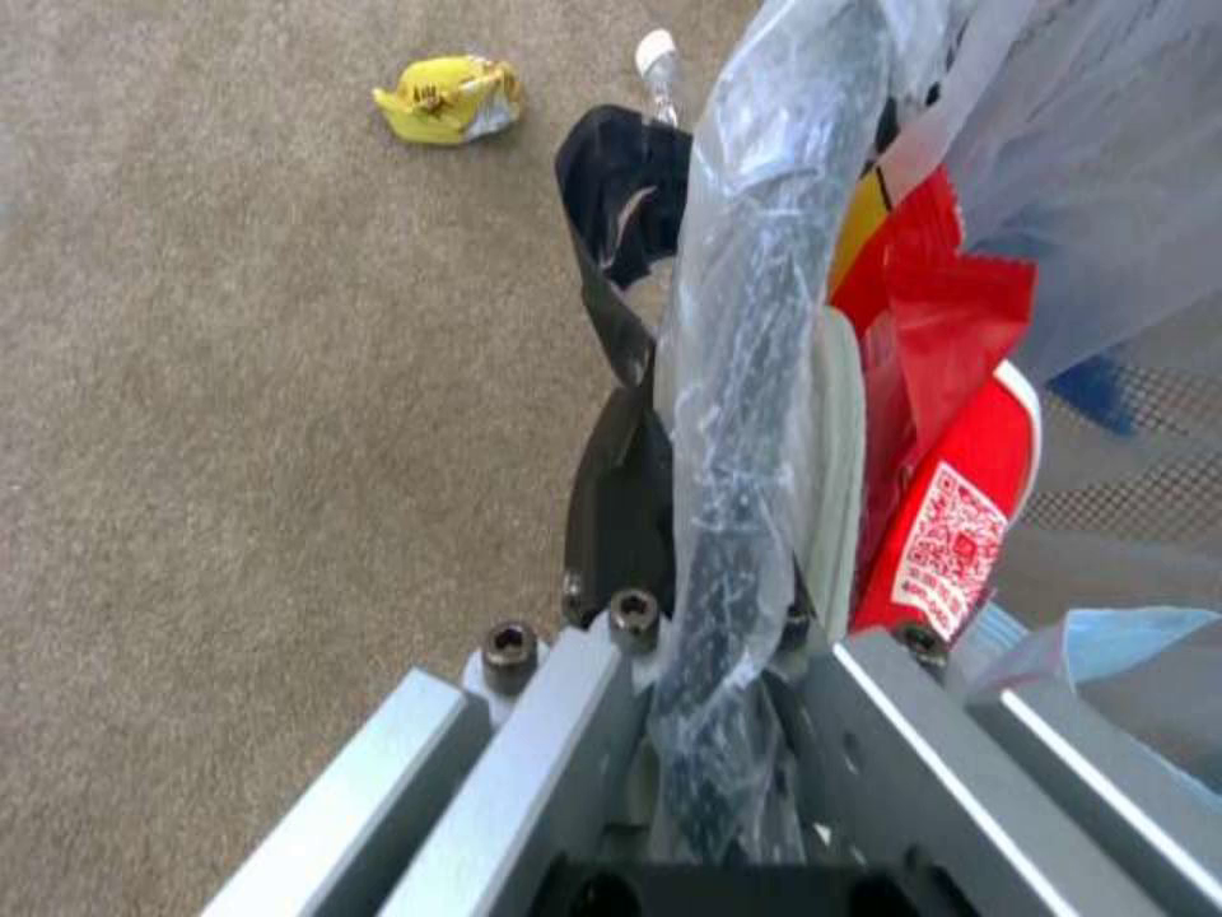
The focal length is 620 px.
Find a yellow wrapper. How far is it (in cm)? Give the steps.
Location: (452, 99)
Endpoints: (383, 111), (523, 88)
Size in the image = sqrt((523 - 383)^2 + (111 - 88)^2) = 142 px
Physical size ≈ 9.4 cm
Depth = focal length * physical size / size in the image = 620 * 9.4 / 142 = 41.0 cm
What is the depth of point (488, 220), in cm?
43.0
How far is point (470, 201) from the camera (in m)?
0.43
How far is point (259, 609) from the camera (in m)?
0.33
